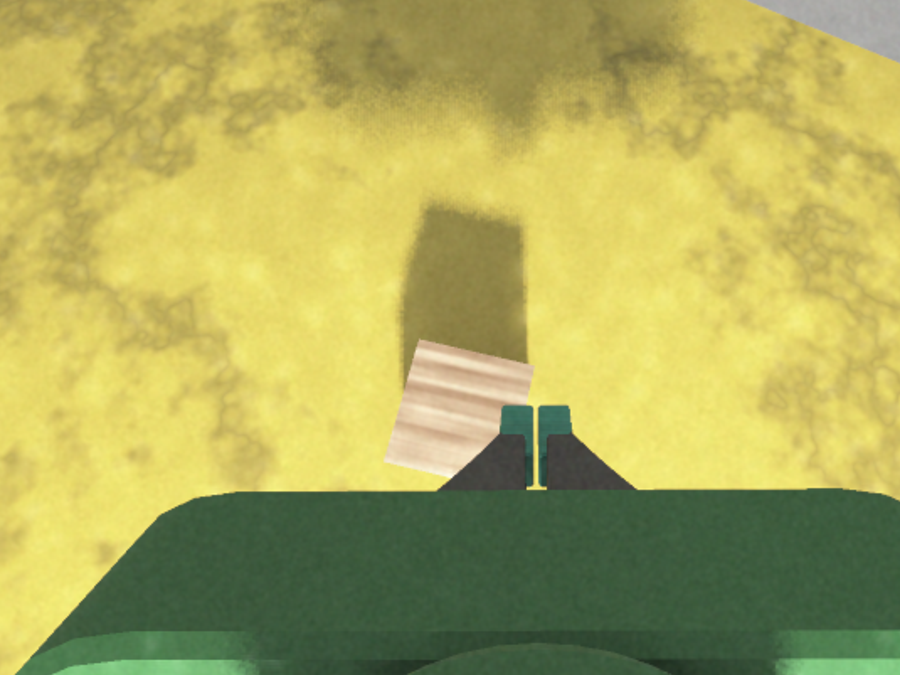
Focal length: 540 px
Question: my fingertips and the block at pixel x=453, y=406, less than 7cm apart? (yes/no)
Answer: Yes.

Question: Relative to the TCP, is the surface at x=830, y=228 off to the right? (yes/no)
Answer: Yes.

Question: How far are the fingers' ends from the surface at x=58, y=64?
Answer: 27.7cm.

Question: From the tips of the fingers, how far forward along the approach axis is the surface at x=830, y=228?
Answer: 11.2cm.

